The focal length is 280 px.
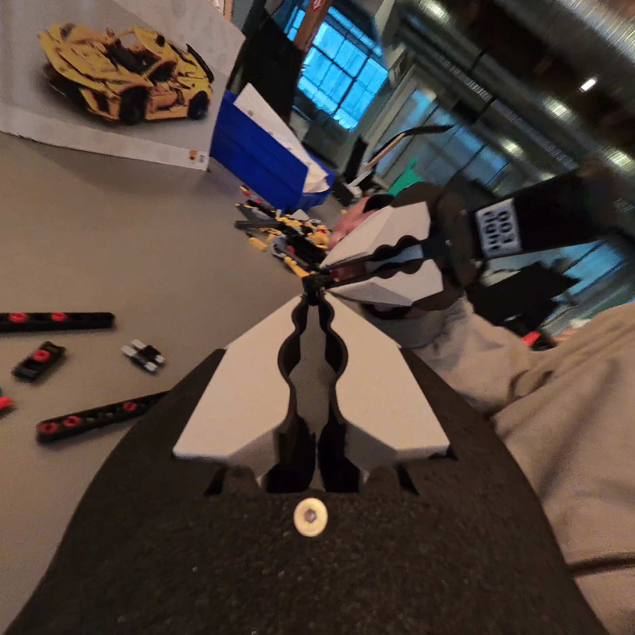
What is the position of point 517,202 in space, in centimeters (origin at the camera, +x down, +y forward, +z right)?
(-8.0, 19.9, 14.1)

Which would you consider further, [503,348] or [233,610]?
[503,348]

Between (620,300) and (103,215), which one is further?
(620,300)

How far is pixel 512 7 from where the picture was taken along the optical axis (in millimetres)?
2627

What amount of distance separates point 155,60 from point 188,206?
15.6 centimetres

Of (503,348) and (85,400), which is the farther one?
(503,348)

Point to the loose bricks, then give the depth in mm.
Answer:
(43, 360), 144 mm

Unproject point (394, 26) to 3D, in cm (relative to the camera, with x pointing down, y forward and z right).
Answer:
(-467.7, 460.7, 124.8)

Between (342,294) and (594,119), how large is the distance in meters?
5.611

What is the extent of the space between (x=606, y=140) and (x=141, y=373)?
225.19 inches

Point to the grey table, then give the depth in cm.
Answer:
(90,222), 24.3 cm

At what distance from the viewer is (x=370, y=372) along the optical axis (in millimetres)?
86

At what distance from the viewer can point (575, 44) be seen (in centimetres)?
253.7

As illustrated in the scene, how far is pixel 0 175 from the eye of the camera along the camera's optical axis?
22.2cm

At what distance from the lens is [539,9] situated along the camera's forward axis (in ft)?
8.188

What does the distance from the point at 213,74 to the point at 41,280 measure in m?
0.389

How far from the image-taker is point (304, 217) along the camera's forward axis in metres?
0.524

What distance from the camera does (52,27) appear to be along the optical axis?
24.0cm

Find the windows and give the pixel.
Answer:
(338, 77)

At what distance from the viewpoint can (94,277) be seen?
0.676 ft
